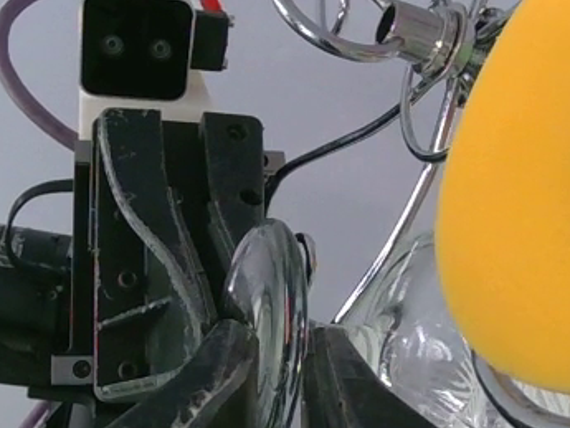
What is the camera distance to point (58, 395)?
321 millimetres

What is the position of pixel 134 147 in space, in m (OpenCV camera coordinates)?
(-0.050, -0.022, 0.237)

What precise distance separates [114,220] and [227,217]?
0.045 meters

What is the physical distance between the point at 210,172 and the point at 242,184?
0.037ft

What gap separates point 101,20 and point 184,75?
36mm

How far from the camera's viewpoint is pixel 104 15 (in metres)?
0.265

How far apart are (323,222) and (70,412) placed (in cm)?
36.0

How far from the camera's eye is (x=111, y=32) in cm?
26.7

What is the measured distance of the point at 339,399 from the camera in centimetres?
9.4

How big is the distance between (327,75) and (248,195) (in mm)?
392

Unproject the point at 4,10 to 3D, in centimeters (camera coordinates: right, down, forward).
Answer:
(-21.6, -15.6, 55.4)

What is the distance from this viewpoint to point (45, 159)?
0.608 meters

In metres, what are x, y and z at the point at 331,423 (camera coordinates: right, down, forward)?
(0.006, 0.026, 0.088)

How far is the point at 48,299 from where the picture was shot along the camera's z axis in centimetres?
30.6

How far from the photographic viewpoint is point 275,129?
0.627 metres

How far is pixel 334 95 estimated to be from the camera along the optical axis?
0.621 meters

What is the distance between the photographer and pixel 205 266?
19.4 centimetres

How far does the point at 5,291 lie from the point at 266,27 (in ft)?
1.172
